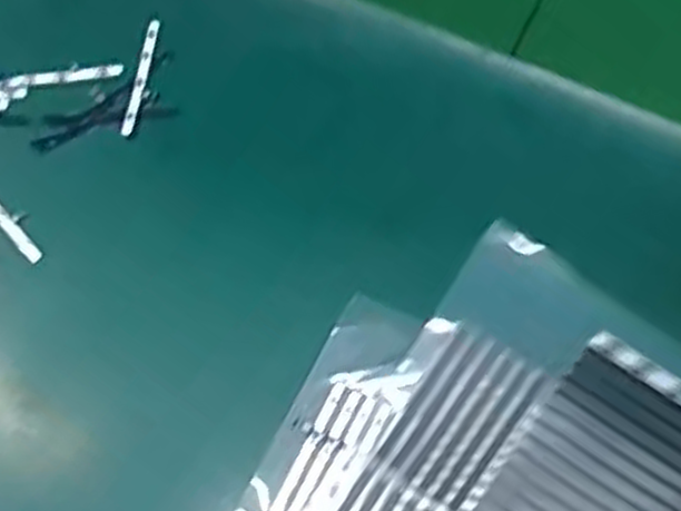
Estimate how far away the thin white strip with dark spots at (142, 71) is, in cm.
38.4
